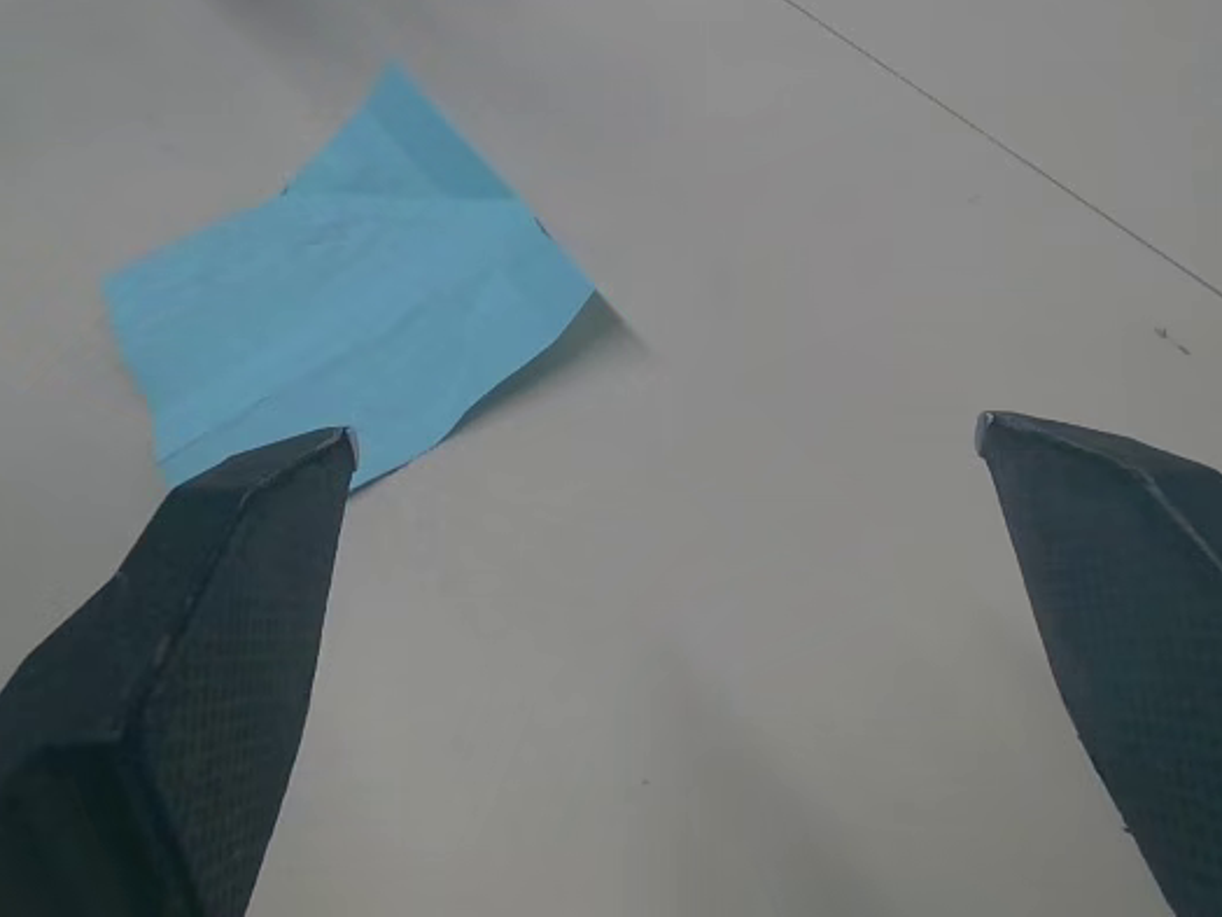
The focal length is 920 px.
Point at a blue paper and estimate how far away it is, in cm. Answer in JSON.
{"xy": [369, 299], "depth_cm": 26.5}
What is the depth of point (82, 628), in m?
0.06
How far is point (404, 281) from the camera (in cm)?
26.7
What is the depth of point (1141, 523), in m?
0.07
